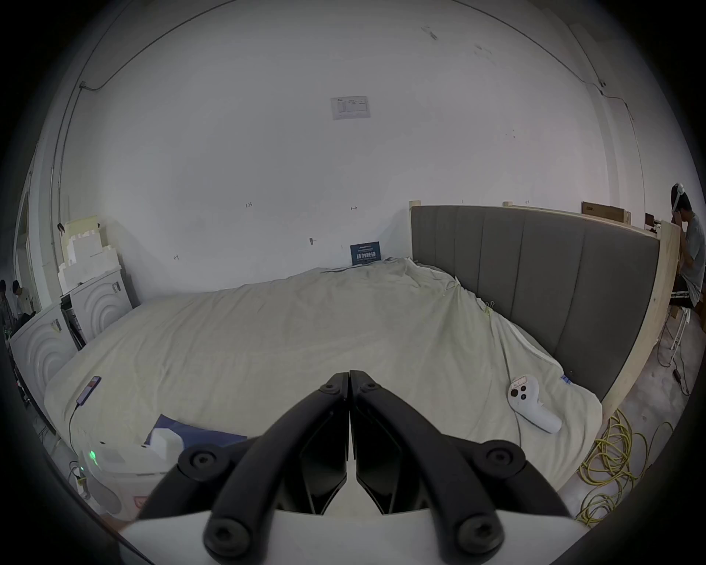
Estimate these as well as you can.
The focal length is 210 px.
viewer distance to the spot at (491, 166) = 113.9 cm
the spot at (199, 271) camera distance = 115.6 cm
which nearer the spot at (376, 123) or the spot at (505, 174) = the spot at (376, 123)
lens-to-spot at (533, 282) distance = 35.0 cm
